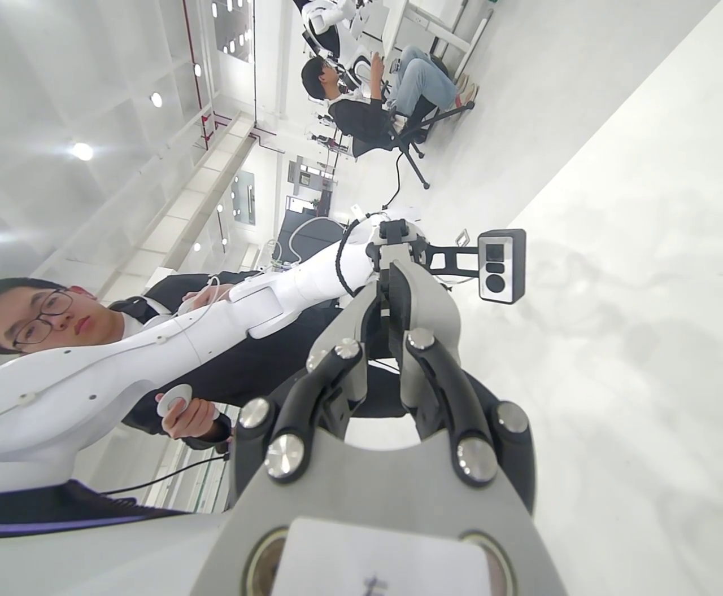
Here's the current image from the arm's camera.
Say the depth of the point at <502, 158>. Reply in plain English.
From where the picture was taken, the point at <502, 158> is about 143 cm away.

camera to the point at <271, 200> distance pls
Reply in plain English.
The point at <271, 200> appears at a camera distance of 587 cm.

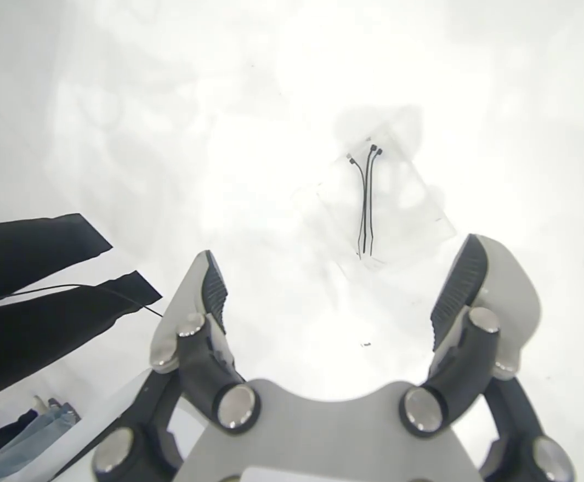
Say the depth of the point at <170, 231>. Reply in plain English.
From where the picture was taken, the point at <170, 231> is about 33 cm away.

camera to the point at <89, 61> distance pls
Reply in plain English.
The point at <89, 61> appears at a camera distance of 29 cm.

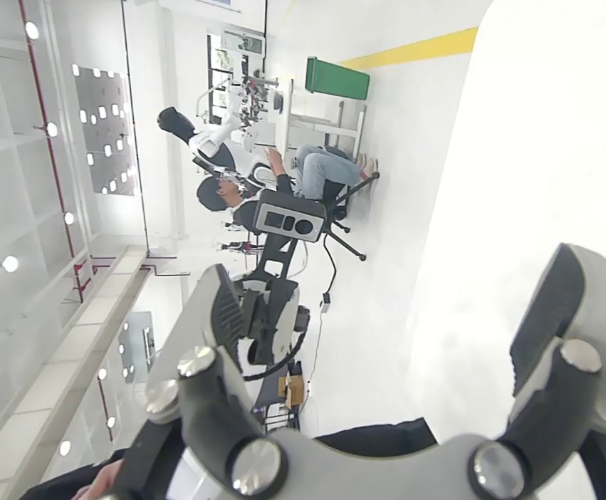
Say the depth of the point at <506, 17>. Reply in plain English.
From where the picture was taken, the point at <506, 17> is about 31 cm away.

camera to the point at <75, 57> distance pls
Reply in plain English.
The point at <75, 57> appears at a camera distance of 666 cm.

